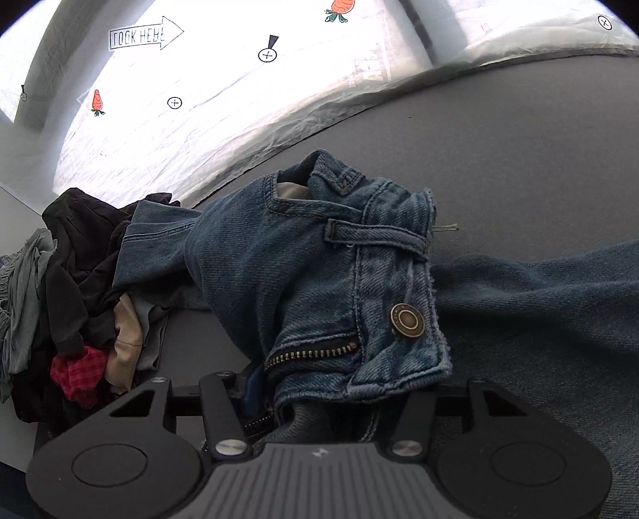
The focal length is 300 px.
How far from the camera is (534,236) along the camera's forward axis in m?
0.168

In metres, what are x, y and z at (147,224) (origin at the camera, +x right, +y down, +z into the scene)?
(-0.240, -0.093, 0.365)

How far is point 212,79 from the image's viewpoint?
1.237 feet

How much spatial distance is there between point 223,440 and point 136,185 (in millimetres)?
704

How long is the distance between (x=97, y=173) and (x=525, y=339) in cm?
80.4

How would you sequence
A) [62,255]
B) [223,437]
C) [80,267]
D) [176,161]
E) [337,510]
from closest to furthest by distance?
1. [337,510]
2. [223,437]
3. [62,255]
4. [80,267]
5. [176,161]

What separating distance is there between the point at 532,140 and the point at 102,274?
575mm

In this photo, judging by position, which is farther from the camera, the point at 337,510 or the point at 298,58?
the point at 298,58

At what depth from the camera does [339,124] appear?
406 mm

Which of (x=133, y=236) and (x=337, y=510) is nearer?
(x=337, y=510)

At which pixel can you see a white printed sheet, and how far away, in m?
(224, 92), 0.402 m

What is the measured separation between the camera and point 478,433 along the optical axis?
61mm

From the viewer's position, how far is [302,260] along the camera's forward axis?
13.0 centimetres

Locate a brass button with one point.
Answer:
(406,320)

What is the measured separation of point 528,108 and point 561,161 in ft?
0.333

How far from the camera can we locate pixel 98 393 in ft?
1.066

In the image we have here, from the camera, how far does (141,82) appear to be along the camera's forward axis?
0.361 metres

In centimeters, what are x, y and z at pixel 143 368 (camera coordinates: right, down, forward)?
(-23.3, 10.3, 34.2)

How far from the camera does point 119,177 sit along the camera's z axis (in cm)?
54.7
